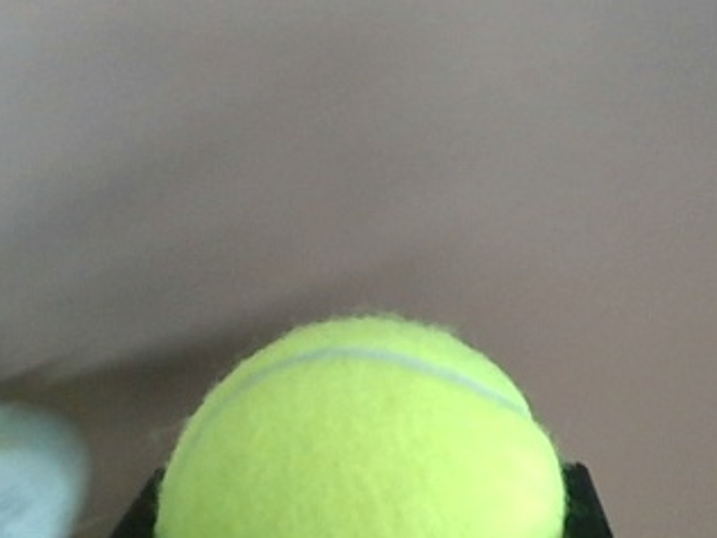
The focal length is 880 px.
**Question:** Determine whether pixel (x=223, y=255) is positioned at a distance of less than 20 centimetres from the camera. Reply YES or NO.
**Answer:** NO.

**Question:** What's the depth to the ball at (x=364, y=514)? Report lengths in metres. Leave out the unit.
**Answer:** 0.126

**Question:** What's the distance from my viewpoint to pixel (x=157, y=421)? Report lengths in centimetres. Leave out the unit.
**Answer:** 42.1

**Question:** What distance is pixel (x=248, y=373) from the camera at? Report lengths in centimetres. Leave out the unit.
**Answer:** 14.9

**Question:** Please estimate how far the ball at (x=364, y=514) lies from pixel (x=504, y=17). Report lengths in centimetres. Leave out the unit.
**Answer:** 26.5

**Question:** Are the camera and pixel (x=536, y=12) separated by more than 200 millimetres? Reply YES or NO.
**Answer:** YES.

